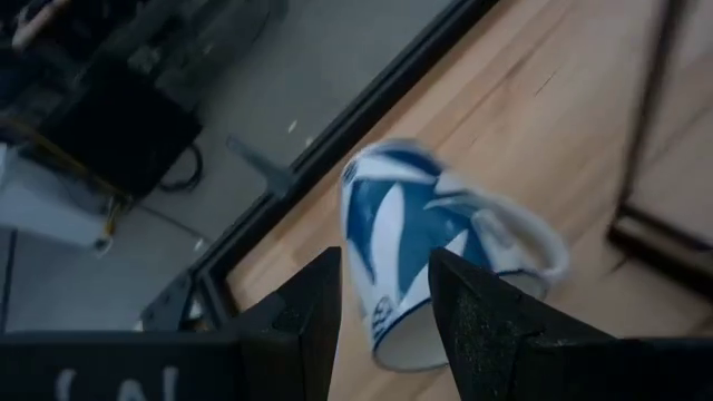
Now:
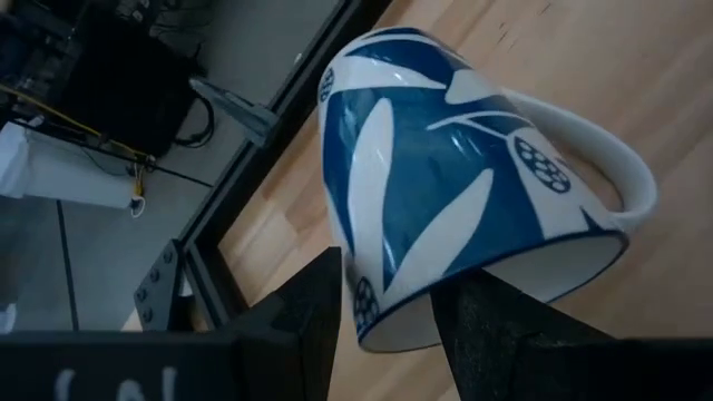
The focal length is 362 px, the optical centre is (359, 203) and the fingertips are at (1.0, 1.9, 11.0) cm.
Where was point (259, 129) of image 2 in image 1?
[282, 185]
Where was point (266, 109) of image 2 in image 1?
[290, 169]
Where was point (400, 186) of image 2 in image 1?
[407, 244]
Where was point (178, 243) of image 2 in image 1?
[192, 272]
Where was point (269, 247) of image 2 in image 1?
[272, 282]
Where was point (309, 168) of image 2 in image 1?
[317, 220]
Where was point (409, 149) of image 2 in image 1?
[413, 221]
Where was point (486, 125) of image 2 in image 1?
[458, 209]
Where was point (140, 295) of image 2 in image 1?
[148, 316]
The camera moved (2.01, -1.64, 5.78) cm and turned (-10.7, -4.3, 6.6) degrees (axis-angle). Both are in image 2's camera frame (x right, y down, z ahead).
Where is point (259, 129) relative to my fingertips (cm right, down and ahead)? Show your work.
Match in image 1: (282, 185)
Lens distortion: small
With the camera's turn undone = (282, 185) rotated by (10.7, 4.3, -6.6) degrees = (303, 124)
Disparity in x = 303 - 259 = 44 px
Pixels from centre = 303 - 359 = -56 px
Depth = (focal length × move right - pixels from centre × move ahead) / disparity = (362 × 2.01 - (-56) × 5.78) / 44 = (727.62 - (-323.68)) / 44 = 1051.3 / 44 = 23.9 cm
Right of the camera = (x - centre x) × depth / focal length = (259 - 359) × 23.9 / 362 = -6.6 cm
Down from the camera = (y - centre y) × depth / focal length = (129 - 203) × 23.9 / 362 = -4.9 cm
Offset = (right, down, depth) - fingertips = (-6.6, -4.9, 23.9) - (1.0, 1.9, 11.0) = (-7.6, -6.8, 12.9) cm
Between the fingers? no
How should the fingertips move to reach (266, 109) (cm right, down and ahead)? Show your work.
Match in image 1: (290, 169)
Lens distortion: small
With the camera's turn undone = (290, 169) rotated by (10.7, 4.3, -6.6) degrees = (309, 107)
Disparity in x = 309 - 266 = 43 px
Pixels from centre = 309 - 359 = -50 px
Depth = (focal length × move right - pixels from centre × move ahead) / disparity = (362 × 2.01 - (-50) × 5.78) / 43 = (727.62 - (-289)) / 43 = 1016.62 / 43 = 23.6 cm
Right of the camera = (x - centre x) × depth / focal length = (266 - 359) × 23.6 / 362 = -6.1 cm
Down from the camera = (y - centre y) × depth / focal length = (109 - 203) × 23.6 / 362 = -6.1 cm
Offset = (right, down, depth) - fingertips = (-6.1, -6.1, 23.6) - (1.0, 1.9, 11.0) = (-7.1, -8.0, 12.6) cm
Between the fingers? no
